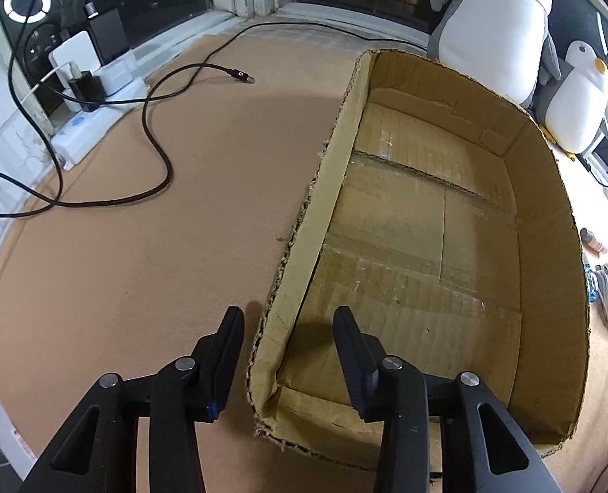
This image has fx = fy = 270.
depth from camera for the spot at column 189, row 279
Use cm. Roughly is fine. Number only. 14
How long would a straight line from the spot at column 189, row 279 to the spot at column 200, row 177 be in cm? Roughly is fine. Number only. 8
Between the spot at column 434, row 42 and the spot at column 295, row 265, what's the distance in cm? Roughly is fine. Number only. 40
